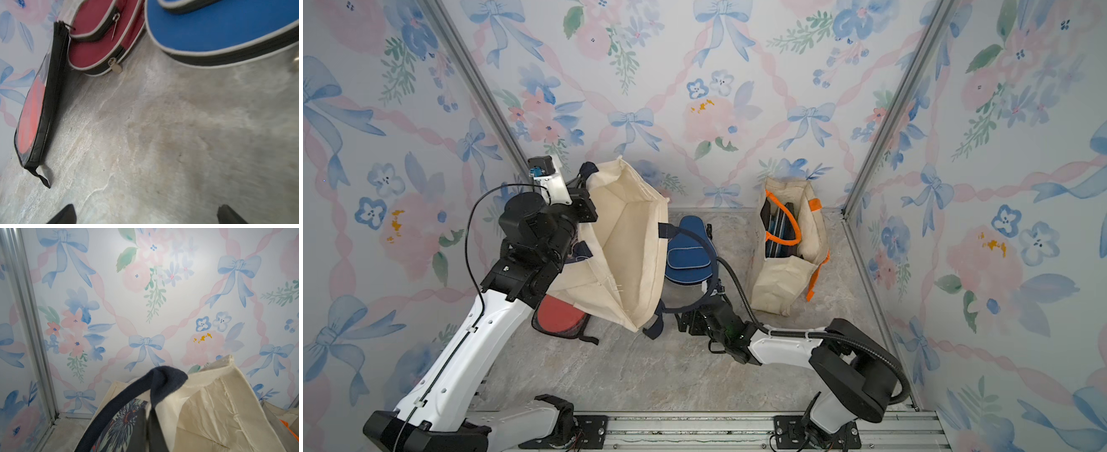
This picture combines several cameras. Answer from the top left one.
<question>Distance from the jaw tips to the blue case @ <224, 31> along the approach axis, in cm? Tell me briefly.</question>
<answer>Around 8 cm to go.</answer>
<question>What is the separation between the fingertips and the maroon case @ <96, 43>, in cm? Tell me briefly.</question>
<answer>Roughly 24 cm.</answer>
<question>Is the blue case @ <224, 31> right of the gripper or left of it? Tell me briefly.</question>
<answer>Confirmed: right.</answer>
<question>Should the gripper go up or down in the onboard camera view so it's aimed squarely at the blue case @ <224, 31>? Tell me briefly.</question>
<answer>Up.</answer>
